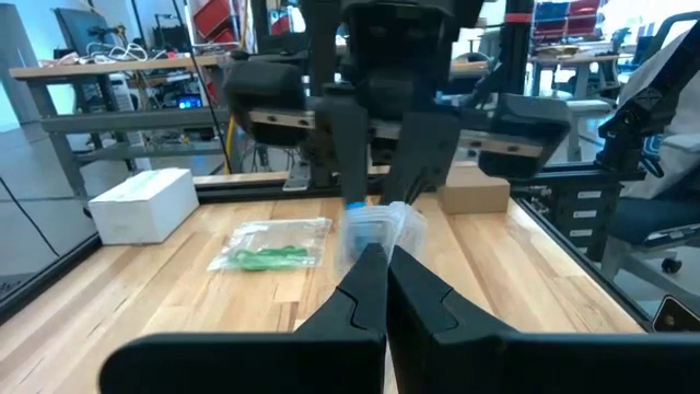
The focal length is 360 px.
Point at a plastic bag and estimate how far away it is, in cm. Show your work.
Pixel: (270, 244)
Edge pixels: (224, 247), (325, 242)
Size in pixels = sqrt((325 - 224)^2 + (247 - 242)^2) = 101 px
True size ≈ 16.2 cm
Distance = focal length * true size / size in pixels = 360 * 16.2 / 101 = 57.7 cm
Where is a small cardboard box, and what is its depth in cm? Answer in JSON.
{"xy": [142, 209], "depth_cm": 56.7}
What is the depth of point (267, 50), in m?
1.042
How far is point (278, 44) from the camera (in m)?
1.026
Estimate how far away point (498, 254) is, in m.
0.500
